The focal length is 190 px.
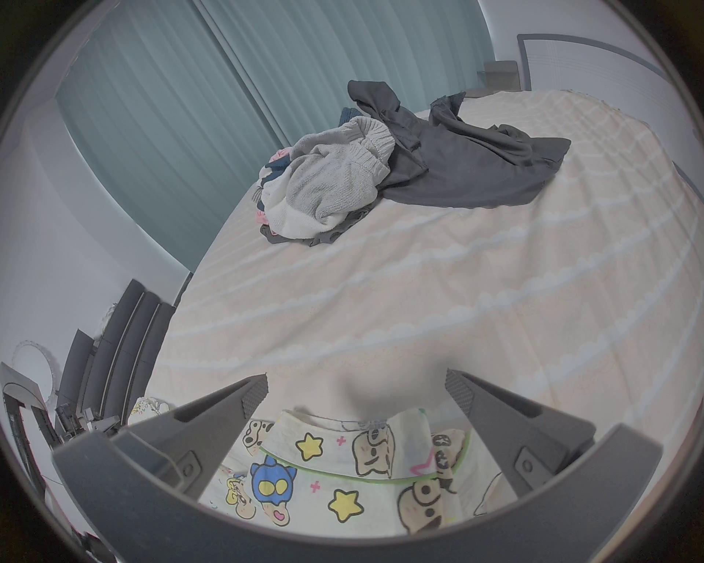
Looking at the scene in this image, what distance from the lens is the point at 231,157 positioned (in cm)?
108.1

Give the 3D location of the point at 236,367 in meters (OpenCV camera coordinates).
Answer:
(-0.156, 0.116, 0.219)

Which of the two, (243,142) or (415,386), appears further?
(243,142)

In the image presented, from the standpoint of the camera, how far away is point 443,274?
0.620 feet

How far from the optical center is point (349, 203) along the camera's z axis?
0.274 meters

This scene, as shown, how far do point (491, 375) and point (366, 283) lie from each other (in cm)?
15.5

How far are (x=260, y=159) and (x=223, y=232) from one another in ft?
2.735

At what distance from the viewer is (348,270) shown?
24.6cm

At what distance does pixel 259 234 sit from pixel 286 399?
413 millimetres

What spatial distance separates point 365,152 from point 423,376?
30.3cm

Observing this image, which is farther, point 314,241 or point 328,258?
point 314,241

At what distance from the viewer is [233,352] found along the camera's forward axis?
0.782 ft

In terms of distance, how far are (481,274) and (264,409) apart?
267mm

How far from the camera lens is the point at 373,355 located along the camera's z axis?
0.552 ft

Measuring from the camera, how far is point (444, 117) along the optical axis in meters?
0.226

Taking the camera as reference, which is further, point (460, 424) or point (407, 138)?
point (407, 138)

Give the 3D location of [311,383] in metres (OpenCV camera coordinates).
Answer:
(-0.039, 0.100, 0.172)

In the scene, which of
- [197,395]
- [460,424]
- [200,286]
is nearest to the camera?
[460,424]

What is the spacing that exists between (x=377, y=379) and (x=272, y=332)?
151 millimetres

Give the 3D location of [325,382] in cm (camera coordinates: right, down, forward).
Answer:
(-2.5, 9.6, 16.8)

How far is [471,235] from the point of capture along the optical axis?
0.204 metres

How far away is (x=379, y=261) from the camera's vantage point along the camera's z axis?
0.234 meters

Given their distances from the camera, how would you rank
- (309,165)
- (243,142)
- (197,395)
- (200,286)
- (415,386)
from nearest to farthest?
1. (415,386)
2. (197,395)
3. (309,165)
4. (200,286)
5. (243,142)
